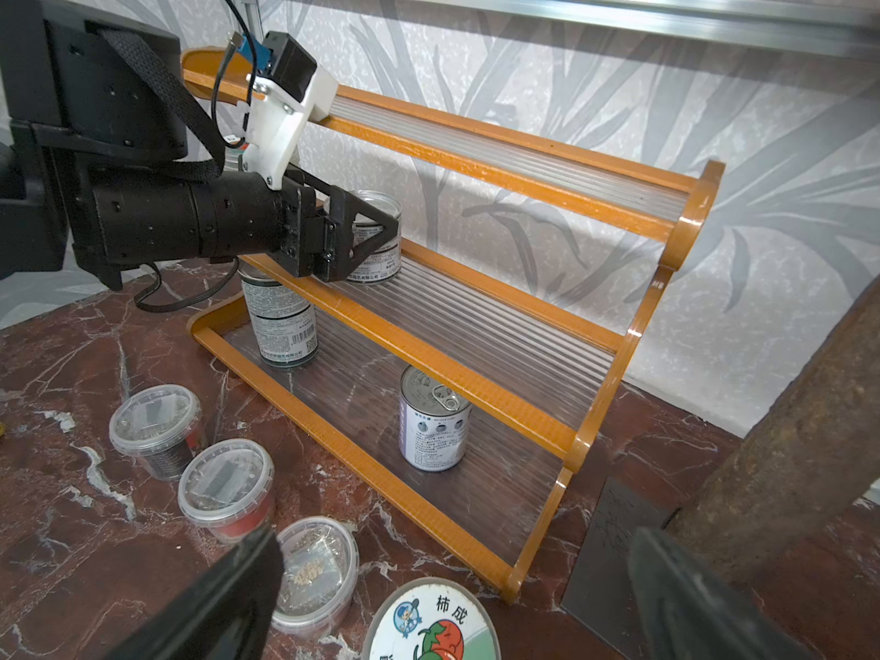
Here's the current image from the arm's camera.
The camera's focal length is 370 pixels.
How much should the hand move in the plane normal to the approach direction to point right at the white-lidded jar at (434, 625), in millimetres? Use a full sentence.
To center the white-lidded jar at (434, 625) on the tool axis, the gripper moves 14 mm left and 171 mm down.
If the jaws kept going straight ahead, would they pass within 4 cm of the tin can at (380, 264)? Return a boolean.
False
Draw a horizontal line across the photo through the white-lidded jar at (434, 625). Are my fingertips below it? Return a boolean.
False.
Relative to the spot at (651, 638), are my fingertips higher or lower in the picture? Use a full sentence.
The fingertips are higher in the picture.
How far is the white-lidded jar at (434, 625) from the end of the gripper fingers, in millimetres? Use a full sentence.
The gap between the jaw tips and the white-lidded jar at (434, 625) is about 185 mm.
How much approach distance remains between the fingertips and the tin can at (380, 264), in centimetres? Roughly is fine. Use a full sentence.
Moving straight along its axis, the tool tip reaches the level of the tin can at (380, 264) after 30 cm.
